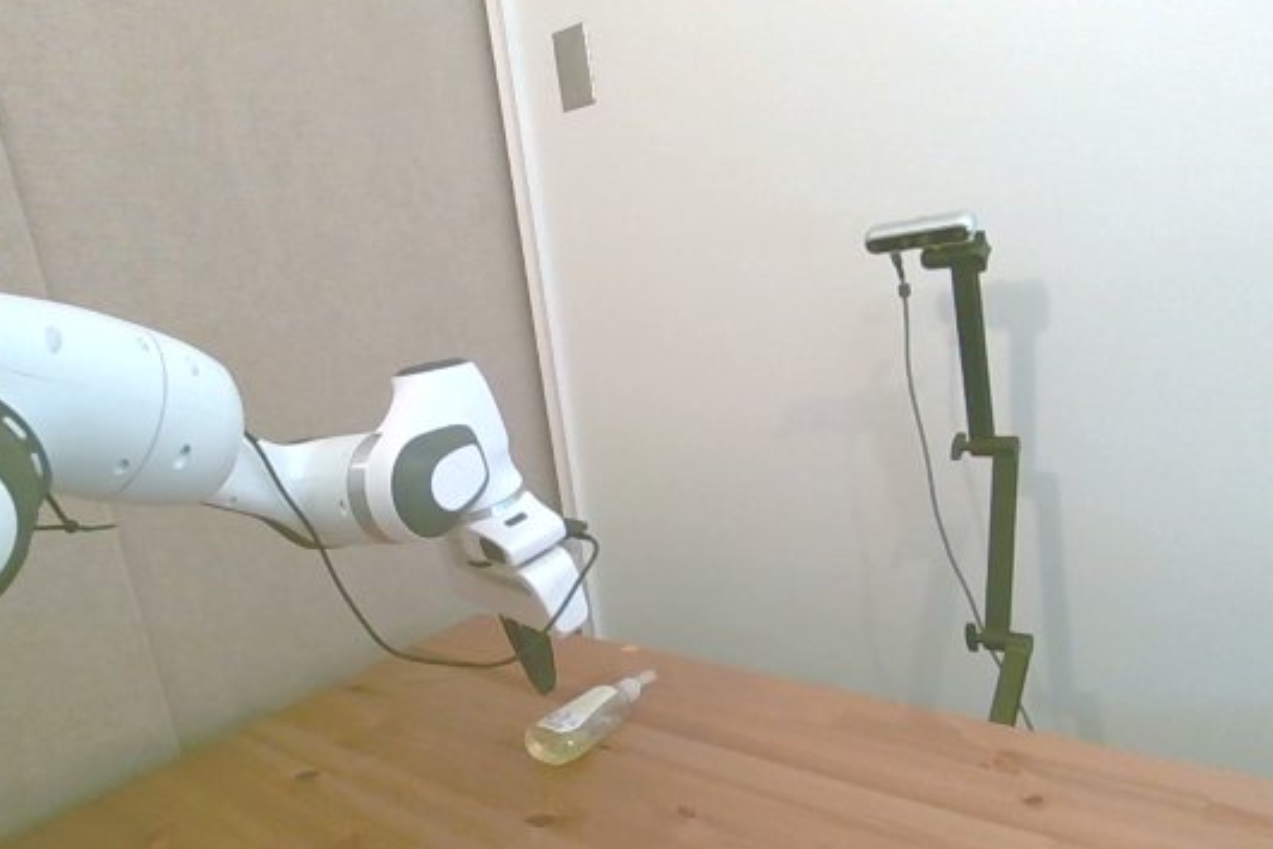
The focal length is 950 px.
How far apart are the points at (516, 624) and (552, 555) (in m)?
0.12
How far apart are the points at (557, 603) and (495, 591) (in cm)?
10.1
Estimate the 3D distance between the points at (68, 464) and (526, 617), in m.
0.44
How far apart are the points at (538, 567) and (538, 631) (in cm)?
11.6
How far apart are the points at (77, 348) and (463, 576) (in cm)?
49.4
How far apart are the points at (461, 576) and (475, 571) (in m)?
0.04
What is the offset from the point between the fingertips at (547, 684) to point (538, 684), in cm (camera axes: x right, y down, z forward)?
-0.9, -0.2, -1.0
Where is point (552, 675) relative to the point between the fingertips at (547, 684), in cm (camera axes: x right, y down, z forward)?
0.6, -1.1, -1.0
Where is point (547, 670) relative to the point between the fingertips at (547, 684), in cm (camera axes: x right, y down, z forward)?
0.1, -1.7, -1.6
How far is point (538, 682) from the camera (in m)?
0.95
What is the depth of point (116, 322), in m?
0.54
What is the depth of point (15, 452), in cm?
44.2
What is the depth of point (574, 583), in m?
0.85
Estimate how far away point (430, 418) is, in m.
0.79
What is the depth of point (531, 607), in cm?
86.6
